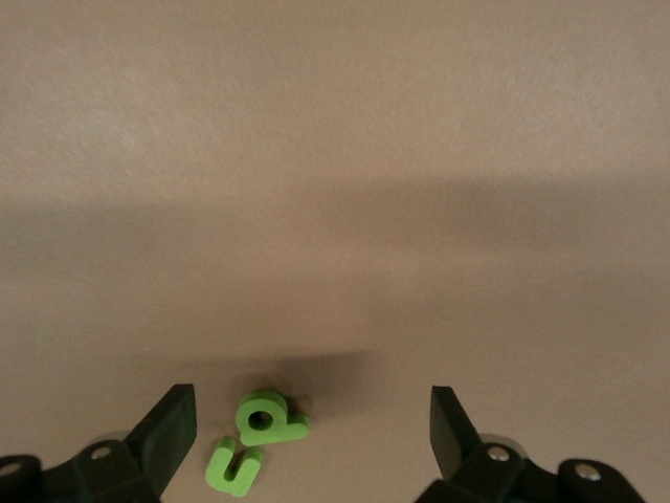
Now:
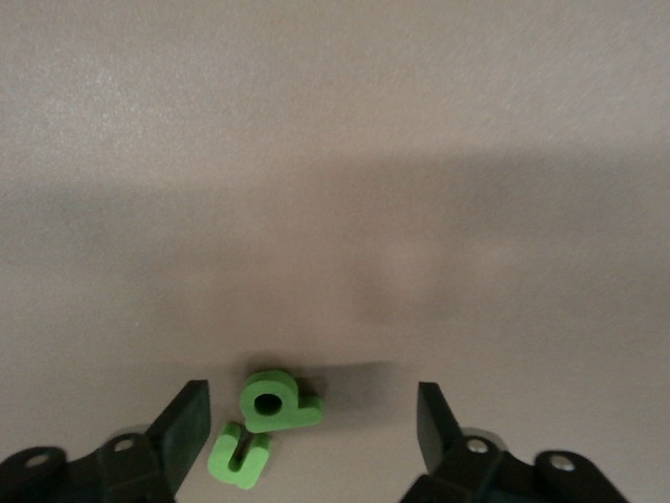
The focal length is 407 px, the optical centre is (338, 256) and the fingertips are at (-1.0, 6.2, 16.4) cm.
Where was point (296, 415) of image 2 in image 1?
[285, 430]
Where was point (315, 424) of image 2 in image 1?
[302, 437]
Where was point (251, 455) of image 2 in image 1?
[244, 466]
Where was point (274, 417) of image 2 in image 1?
[266, 432]
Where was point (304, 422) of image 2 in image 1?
[292, 436]
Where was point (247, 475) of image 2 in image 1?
[240, 484]
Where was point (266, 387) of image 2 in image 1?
[259, 405]
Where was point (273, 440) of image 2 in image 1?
[264, 452]
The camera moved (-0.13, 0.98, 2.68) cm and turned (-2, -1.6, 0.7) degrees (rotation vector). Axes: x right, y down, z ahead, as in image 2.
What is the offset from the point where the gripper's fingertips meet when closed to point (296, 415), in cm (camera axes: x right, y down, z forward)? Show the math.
Same point in image 1: (285, 430)
Lens distortion: small
With the camera's turn undone = (285, 430) rotated by (2, 1.6, -0.7) degrees = (299, 413)
Shift in x = 299 - 296 = 3 px, too small to triangulate
Estimated depth ≈ 16.6 cm
Right of the camera = (x - centre x) * depth / focal length = (296 - 338) * 16.6 / 407 = -1.7 cm
Down from the camera = (y - centre y) * depth / focal length = (415 - 256) * 16.6 / 407 = 6.5 cm
Offset = (right, down, depth) - fingertips = (-1.7, 6.5, 16.6) - (-1.0, 6.2, 16.4) = (-0.7, 0.3, 0.2) cm
Between the fingers? yes
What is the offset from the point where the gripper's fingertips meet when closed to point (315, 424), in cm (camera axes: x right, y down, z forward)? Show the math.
Same point in image 1: (302, 437)
Lens distortion: small
With the camera's turn undone = (302, 437) rotated by (2, 1.6, -0.7) degrees = (316, 420)
Shift in y = 420 - 424 = -4 px, too small to triangulate
Estimated depth ≈ 17.7 cm
Right of the camera = (x - centre x) * depth / focal length = (315 - 338) * 17.7 / 407 = -1.0 cm
Down from the camera = (y - centre y) * depth / focal length = (424 - 256) * 17.7 / 407 = 7.3 cm
Offset = (right, down, depth) - fingertips = (-1.0, 7.3, 17.7) - (-1.0, 6.2, 16.4) = (0.0, 1.1, 1.3) cm
Between the fingers? maybe
